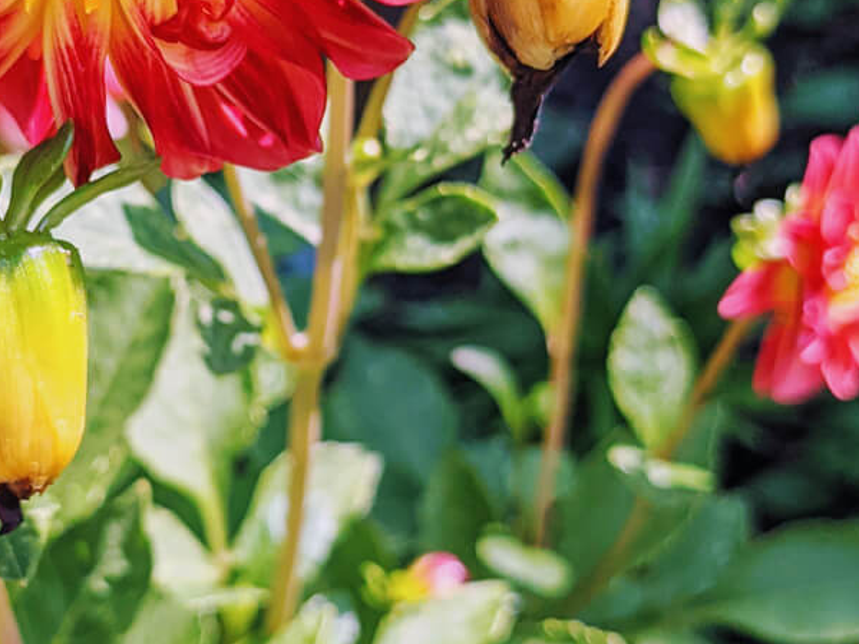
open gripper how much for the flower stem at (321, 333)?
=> 4 mm
